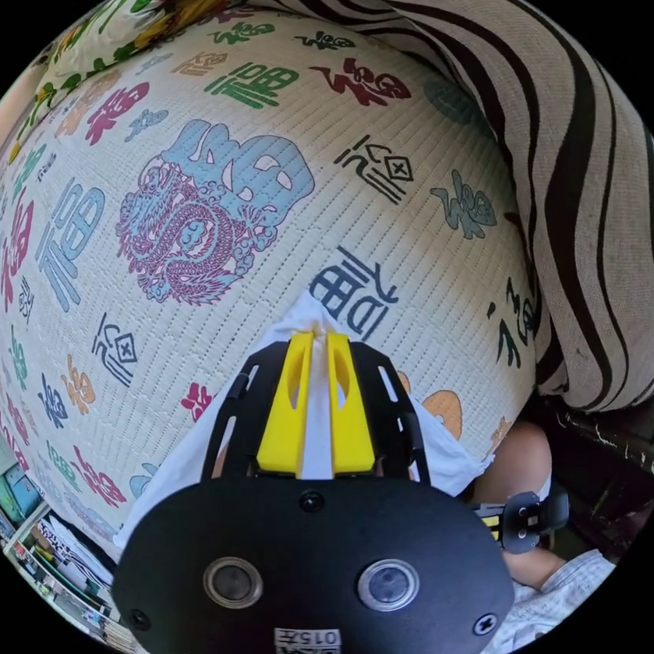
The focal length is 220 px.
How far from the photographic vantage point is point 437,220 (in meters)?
0.193

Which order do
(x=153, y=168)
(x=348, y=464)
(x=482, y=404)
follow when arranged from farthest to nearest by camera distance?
1. (x=482, y=404)
2. (x=153, y=168)
3. (x=348, y=464)

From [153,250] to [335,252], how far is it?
165 mm

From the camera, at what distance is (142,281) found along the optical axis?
152 millimetres

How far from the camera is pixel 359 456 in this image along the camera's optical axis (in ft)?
0.203

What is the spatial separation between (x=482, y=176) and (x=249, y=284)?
31.2cm

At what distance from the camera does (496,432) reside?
216 millimetres

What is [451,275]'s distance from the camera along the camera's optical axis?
19.6cm

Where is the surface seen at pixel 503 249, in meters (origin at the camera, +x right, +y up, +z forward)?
(0.213, 0.094, 0.205)

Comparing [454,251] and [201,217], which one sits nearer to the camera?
[201,217]

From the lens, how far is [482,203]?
20.1 centimetres

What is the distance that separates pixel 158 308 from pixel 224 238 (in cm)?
8.4

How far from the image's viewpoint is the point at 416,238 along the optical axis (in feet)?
0.623

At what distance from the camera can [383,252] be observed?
0.607 ft

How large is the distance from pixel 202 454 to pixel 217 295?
0.149m

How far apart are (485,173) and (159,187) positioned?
1.253ft

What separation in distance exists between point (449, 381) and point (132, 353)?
0.310m

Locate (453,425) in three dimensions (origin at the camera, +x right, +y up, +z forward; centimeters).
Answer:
(13.8, -10.6, 20.1)

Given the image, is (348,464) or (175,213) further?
(175,213)

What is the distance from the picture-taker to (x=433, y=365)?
0.638ft

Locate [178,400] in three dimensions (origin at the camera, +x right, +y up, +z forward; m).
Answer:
(-0.134, -0.066, 0.163)

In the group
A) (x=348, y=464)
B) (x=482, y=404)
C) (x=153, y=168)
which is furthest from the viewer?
(x=482, y=404)

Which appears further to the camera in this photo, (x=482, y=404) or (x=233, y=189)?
(x=482, y=404)
